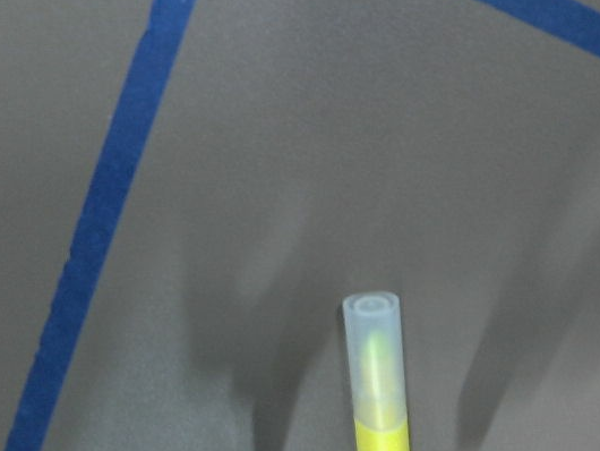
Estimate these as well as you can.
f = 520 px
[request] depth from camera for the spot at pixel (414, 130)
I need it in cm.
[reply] roughly 14.5 centimeters
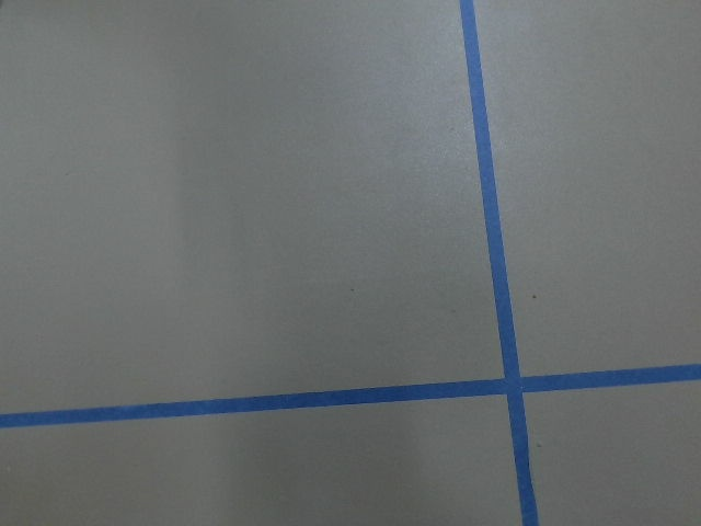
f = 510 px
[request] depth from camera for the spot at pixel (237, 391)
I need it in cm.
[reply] roughly 35.9 centimeters
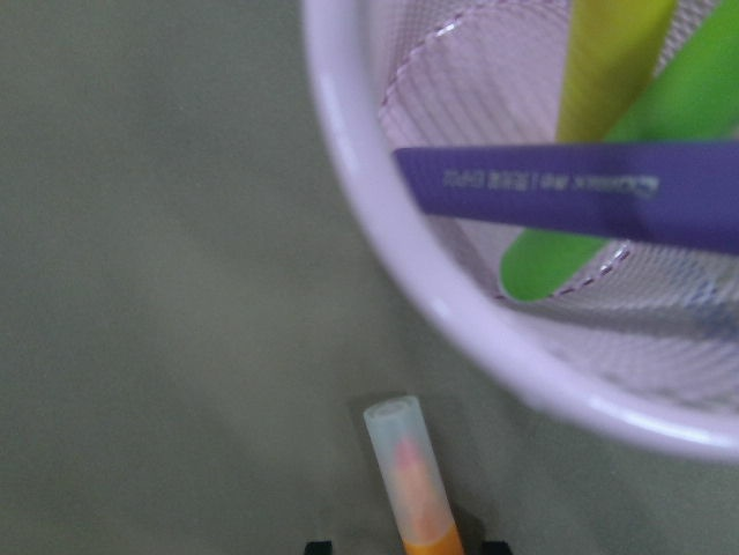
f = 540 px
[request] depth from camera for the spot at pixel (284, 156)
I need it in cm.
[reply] roughly 14.8 centimeters
